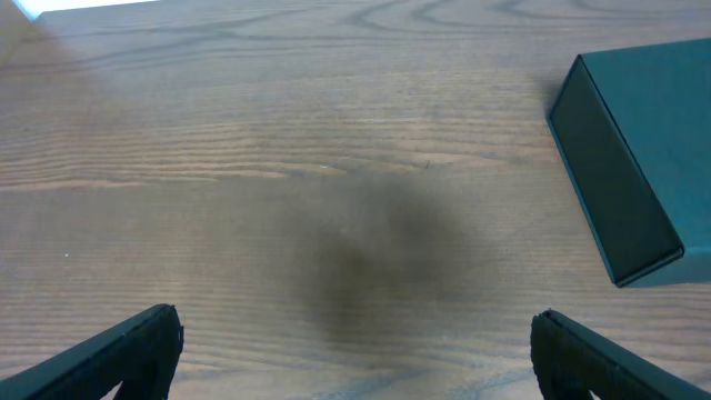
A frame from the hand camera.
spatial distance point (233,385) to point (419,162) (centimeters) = 25.6
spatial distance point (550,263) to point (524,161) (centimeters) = 10.5
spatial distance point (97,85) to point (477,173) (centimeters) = 50.0
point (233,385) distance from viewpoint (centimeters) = 28.1
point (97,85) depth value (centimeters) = 47.9
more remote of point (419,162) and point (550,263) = point (419,162)
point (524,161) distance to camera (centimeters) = 35.2
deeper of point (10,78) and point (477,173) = point (10,78)
